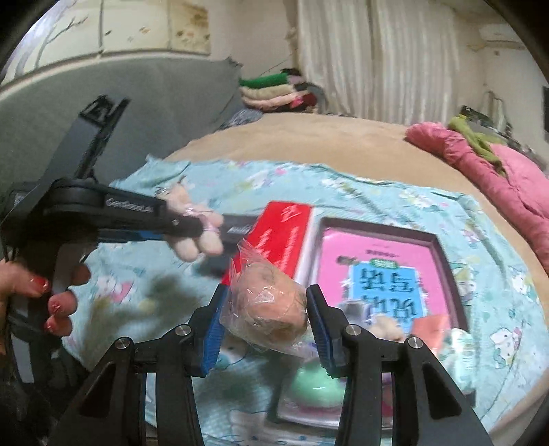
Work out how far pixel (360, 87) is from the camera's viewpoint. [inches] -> 79.4in
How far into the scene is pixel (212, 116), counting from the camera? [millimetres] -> 1224mm
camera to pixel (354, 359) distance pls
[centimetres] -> 6.3cm
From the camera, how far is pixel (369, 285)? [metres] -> 0.268m
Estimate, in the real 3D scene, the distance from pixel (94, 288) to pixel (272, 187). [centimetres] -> 47.1cm
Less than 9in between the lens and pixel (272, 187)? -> no
